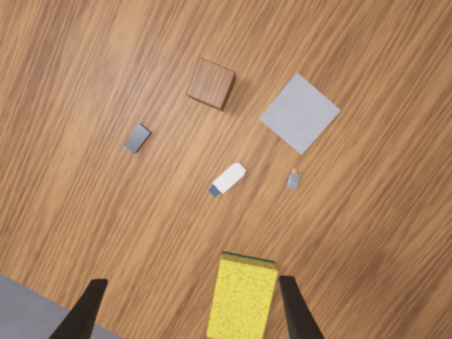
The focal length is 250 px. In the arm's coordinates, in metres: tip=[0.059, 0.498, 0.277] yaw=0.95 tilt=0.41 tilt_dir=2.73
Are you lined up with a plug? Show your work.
Plug: pixel (227, 178)
Spot straight below the gripper: (223, 182)
Offset right in the picture ≈ 0.005 m
Offset up in the picture ≈ 0.005 m
Picture right, in the arm's axes = (cos(yaw), sin(yaw)) = (cos(0.95), sin(0.95)) = (0.582, 0.813)
Picture up, in the arm's axes = (-sin(yaw), cos(yaw)) = (-0.813, 0.582)
Move = offset right × picture right + offset up × picture up = 0.005 × (0.582, 0.813) + 0.005 × (-0.813, 0.582) = (-0.001, 0.007) m
New position = tip + move = (0.059, 0.498) + (-0.001, 0.007) = (0.058, 0.505) m
Length of the move = √((-0.001)² + 0.007²) = 0.007 m
Lined up (within 0.02 m)? 0.007 < 0.02, so yes
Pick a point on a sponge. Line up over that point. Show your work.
Sponge: pixel (242, 297)
Spot straight below the gripper: (223, 182)
Offset right in the picture ≈ 0.026 m
Offset up in the picture ≈ -0.147 m
Picture right, in the arm's axes = (cos(yaw), sin(yaw)) = (cos(0.95), sin(0.95)) = (0.582, 0.813)
Picture up, in the arm's axes = (-sin(yaw), cos(yaw)) = (-0.813, 0.582)
Move = offset right × picture right + offset up × picture up = 0.026 × (0.582, 0.813) + (-0.147) × (-0.813, 0.582) = (0.135, -0.064) m
New position = tip + move = (0.059, 0.498) + (0.135, -0.064) = (0.194, 0.434) m
Length of the move = √(0.135² + (-0.064)²) = 0.149 m
Lined up before moving (within 0.02 m)? 0.149 ≥ 0.02, so no
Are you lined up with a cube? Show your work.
Cube: pixel (211, 84)
Spot straight below the gripper: (223, 182)
Offset right in the picture ≈ -0.012 m
Offset up in the picture ≈ 0.113 m
Picture right, in the arm's axes = (cos(yaw), sin(yaw)) = (cos(0.95), sin(0.95)) = (0.582, 0.813)
Picture up, in the arm's axes = (-sin(yaw), cos(yaw)) = (-0.813, 0.582)
Move = offset right × picture right + offset up × picture up = -0.012 × (0.582, 0.813) + 0.113 × (-0.813, 0.582) = (-0.099, 0.056) m
New position = tip + move = (0.059, 0.498) + (-0.099, 0.056) = (-0.040, 0.554) m
Length of the move = √((-0.099)² + 0.056²) = 0.114 m
Lined up (within 0.02 m)? 0.114 ≥ 0.02, so no
